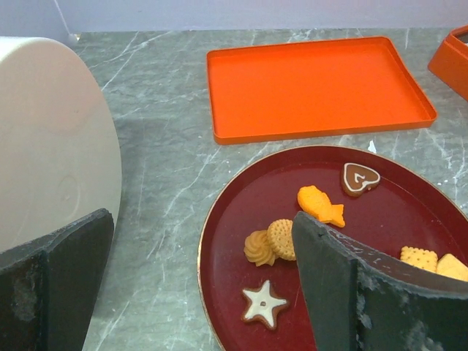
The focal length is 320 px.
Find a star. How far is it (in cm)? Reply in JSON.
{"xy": [265, 303], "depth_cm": 31.7}
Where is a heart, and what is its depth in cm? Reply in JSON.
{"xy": [360, 177], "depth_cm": 39.3}
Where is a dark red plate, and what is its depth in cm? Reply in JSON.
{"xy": [403, 215], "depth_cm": 37.5}
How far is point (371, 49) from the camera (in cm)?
54.8
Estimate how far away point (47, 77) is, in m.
0.222
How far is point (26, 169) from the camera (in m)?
0.206
